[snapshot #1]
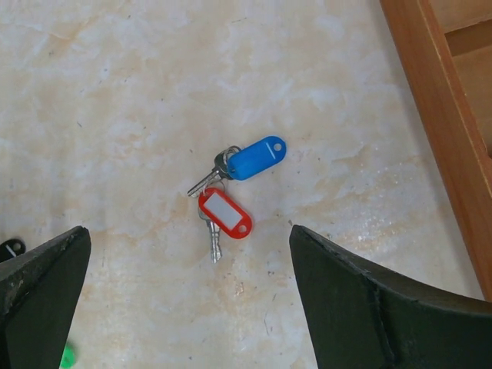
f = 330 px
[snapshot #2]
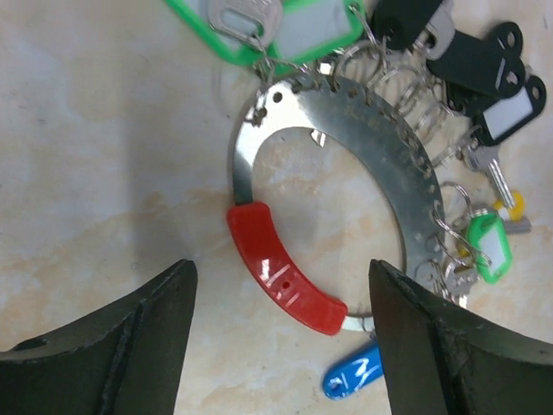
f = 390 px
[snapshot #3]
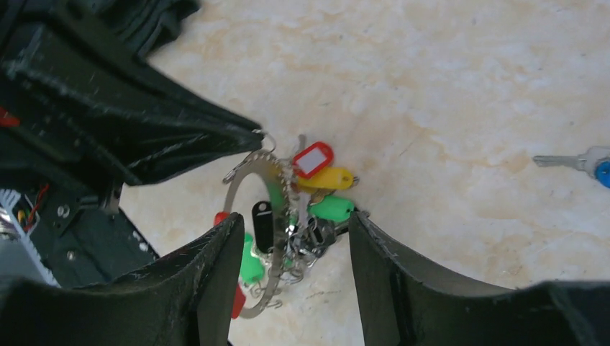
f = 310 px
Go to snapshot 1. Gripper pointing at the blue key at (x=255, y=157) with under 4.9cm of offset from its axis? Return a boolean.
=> false
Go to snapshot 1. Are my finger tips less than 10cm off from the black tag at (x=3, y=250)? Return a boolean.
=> false
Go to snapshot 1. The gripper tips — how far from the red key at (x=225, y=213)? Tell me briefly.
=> About 11.8cm straight-line.
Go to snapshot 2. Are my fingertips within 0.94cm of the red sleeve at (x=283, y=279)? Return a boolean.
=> false
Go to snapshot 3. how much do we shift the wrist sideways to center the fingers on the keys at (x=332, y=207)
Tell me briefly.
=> Should be 2.7cm right.
